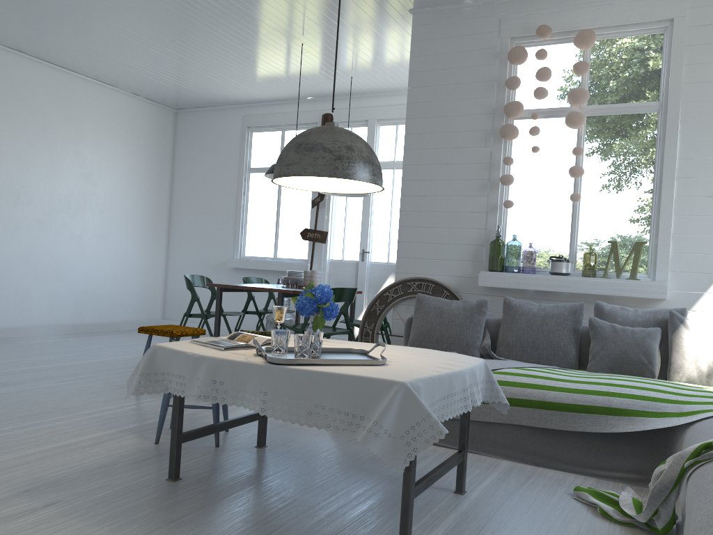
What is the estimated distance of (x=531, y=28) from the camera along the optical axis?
5.39 metres

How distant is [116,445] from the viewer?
3.74 meters

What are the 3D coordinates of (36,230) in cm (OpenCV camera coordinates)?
(-429, -64, 828)

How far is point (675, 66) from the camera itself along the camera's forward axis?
4.87 m

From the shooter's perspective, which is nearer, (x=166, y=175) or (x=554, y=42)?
(x=554, y=42)

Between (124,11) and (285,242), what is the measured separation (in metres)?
3.98

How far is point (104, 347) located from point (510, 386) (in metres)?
5.56

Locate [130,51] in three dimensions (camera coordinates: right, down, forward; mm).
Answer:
(-2781, -2799, 7599)

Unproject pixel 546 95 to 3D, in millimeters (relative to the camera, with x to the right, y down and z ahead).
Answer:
(1614, -1561, 5251)

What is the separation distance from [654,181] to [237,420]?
3.76m

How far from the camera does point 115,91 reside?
30.5ft

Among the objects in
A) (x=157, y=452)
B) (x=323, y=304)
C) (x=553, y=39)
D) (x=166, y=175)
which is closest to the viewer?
(x=323, y=304)

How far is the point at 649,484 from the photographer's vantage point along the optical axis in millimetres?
2839

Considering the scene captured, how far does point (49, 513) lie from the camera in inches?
106

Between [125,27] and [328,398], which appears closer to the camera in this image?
[328,398]

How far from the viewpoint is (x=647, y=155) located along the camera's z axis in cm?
502

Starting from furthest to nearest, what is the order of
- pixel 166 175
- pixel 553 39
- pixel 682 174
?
pixel 166 175, pixel 553 39, pixel 682 174

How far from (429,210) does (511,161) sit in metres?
0.89

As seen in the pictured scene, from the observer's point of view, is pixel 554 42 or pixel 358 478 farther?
pixel 554 42

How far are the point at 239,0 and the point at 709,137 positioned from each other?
4.31 meters

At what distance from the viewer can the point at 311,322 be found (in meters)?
3.22

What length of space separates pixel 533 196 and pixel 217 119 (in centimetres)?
622

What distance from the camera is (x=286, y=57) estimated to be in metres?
7.45
